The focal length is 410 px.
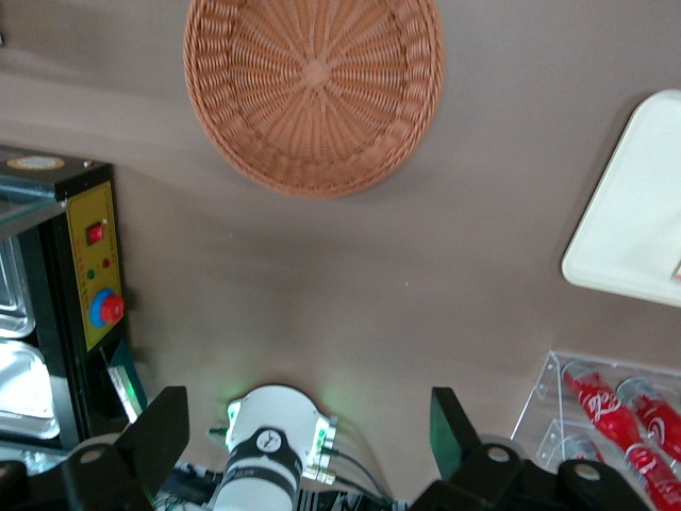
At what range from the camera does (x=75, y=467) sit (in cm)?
10.0

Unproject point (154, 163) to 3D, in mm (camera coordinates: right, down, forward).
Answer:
(-266, -138, 581)

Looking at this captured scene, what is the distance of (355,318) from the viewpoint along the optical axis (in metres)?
0.667

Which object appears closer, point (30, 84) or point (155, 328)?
point (30, 84)

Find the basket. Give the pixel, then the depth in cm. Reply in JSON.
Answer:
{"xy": [314, 89], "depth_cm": 51.3}

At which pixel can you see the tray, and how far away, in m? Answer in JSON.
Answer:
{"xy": [628, 235], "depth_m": 0.571}

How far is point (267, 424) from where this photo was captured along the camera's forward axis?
2.151 ft

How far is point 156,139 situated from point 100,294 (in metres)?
0.244

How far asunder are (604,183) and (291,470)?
596 mm

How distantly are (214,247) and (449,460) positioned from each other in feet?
1.852

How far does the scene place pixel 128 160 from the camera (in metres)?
0.582

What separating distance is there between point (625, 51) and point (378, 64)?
0.942 ft

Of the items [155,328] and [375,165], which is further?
[155,328]

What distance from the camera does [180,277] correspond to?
0.660 meters

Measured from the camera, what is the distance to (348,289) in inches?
25.35

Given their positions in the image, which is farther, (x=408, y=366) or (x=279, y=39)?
(x=408, y=366)

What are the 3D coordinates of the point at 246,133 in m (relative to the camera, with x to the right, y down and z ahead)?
(-0.125, -0.164, 0.530)

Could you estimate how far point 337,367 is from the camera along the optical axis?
71.4 cm

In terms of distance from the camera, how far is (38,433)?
675 mm
